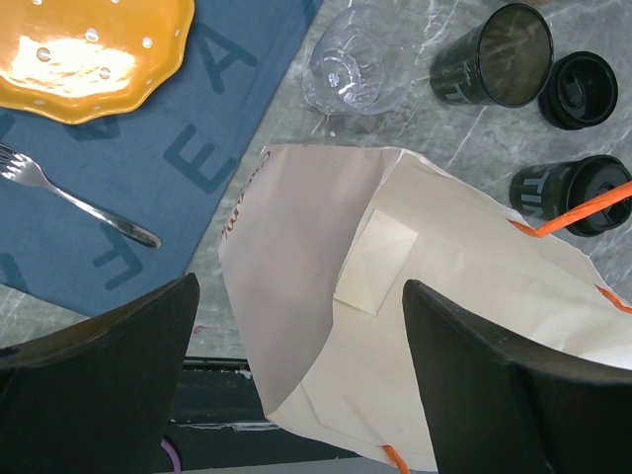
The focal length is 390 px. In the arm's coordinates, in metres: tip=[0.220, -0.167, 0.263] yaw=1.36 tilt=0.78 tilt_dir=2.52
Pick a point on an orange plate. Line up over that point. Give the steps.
Orange plate: pixel (82, 61)
Where the gripper would land: (217, 214)
Gap right in the image ≈ -0.106 m
Gap up in the image ≈ 0.131 m
Image right, in the arm's axes = (cos(yaw), sin(yaw)) = (cos(1.36), sin(1.36)) = (0.209, 0.978)
Image up, in the arm's axes = (-sin(yaw), cos(yaw)) = (-0.978, 0.209)
Move = gap right × image right + gap up × image up = -0.106 × (0.209, 0.978) + 0.131 × (-0.978, 0.209) = (-0.150, -0.076) m
Goal = tip + move = (0.220, -0.167) + (-0.150, -0.076) = (0.070, -0.243) m
Length of the move = √((-0.150)² + (-0.076)²) = 0.168 m
Lined up before the move (within 0.02 m)? 0.168 ≥ 0.02, so no
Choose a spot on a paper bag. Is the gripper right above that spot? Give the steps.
Paper bag: pixel (332, 226)
Where the gripper would land: (217, 214)
Gap right in the image ≈ 0.022 m
Gap up in the image ≈ 0.019 m (measured in the arm's xy plane; from this camera angle, the point appears below the landing spot)
Image right, in the arm's axes = (cos(yaw), sin(yaw)) = (cos(1.36), sin(1.36)) = (0.209, 0.978)
Image up, in the arm's axes = (-sin(yaw), cos(yaw)) = (-0.978, 0.209)
Move = gap right × image right + gap up × image up = 0.022 × (0.209, 0.978) + 0.019 × (-0.978, 0.209) = (-0.014, 0.025) m
Goal = tip + move = (0.220, -0.167) + (-0.014, 0.025) = (0.206, -0.142) m
Length of the move = √((-0.014)² + 0.025²) = 0.029 m
Lined up (within 0.02 m)? 0.029 ≥ 0.02, so no
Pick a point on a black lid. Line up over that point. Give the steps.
Black lid: pixel (602, 173)
Where the gripper would land: (217, 214)
Gap right in the image ≈ 0.374 m
Gap up in the image ≈ 0.044 m
Image right, in the arm's axes = (cos(yaw), sin(yaw)) = (cos(1.36), sin(1.36)) = (0.209, 0.978)
Image up, in the arm's axes = (-sin(yaw), cos(yaw)) = (-0.978, 0.209)
Move = gap right × image right + gap up × image up = 0.374 × (0.209, 0.978) + 0.044 × (-0.978, 0.209) = (0.035, 0.375) m
Goal = tip + move = (0.220, -0.167) + (0.035, 0.375) = (0.255, 0.208) m
Length of the move = √(0.035² + 0.375²) = 0.377 m
Lined up before the move (within 0.02 m)? 0.377 ≥ 0.02, so no
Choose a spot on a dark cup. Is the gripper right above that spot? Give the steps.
Dark cup: pixel (499, 64)
Where the gripper would land: (217, 214)
Gap right in the image ≈ 0.292 m
Gap up in the image ≈ 0.158 m
Image right, in the arm's axes = (cos(yaw), sin(yaw)) = (cos(1.36), sin(1.36)) = (0.209, 0.978)
Image up, in the arm's axes = (-sin(yaw), cos(yaw)) = (-0.978, 0.209)
Move = gap right × image right + gap up × image up = 0.292 × (0.209, 0.978) + 0.158 × (-0.978, 0.209) = (-0.093, 0.319) m
Goal = tip + move = (0.220, -0.167) + (-0.093, 0.319) = (0.127, 0.152) m
Length of the move = √((-0.093)² + 0.319²) = 0.332 m
Lined up (within 0.02 m)? 0.332 ≥ 0.02, so no
